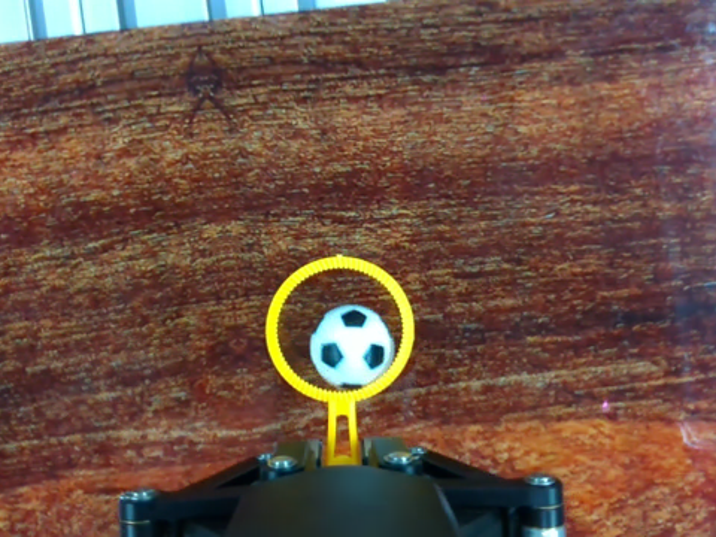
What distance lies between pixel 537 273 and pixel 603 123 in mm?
74

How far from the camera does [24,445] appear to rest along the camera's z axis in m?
0.29

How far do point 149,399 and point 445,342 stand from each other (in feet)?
0.44

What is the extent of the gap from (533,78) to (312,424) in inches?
7.21

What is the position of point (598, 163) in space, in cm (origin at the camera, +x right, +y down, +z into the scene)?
(10.8, -4.7, 30.6)

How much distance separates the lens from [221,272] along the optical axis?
29.8cm

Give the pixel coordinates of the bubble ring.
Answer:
(339, 296)

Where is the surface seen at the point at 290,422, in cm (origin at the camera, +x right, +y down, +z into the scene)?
(-3.0, 6.9, 29.9)

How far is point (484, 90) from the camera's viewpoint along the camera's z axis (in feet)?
0.99

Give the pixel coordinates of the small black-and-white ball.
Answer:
(351, 346)

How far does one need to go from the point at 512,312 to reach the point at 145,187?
172 millimetres

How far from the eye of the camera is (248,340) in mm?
298

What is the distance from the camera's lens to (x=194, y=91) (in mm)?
297

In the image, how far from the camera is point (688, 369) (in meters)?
0.31

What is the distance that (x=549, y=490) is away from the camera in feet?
0.41

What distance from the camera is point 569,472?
12.01 inches
